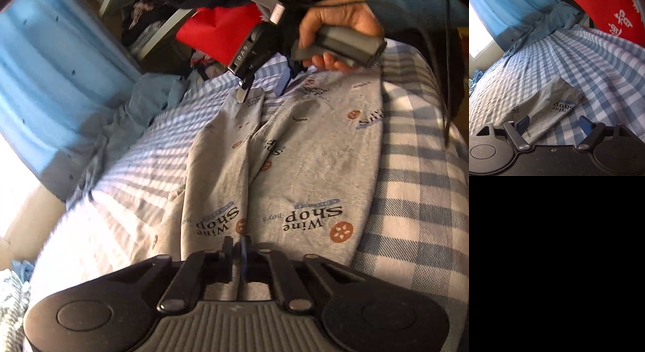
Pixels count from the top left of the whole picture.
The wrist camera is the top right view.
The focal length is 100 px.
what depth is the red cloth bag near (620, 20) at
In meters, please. That's 0.158 meters.
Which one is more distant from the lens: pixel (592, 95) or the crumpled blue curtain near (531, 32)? The more distant is the crumpled blue curtain near (531, 32).
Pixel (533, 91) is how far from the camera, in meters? Maybe 0.274 meters.
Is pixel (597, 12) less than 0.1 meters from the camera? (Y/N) N
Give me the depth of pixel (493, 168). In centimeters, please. 3.1 centimeters, roughly.
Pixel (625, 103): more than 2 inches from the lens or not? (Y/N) Y
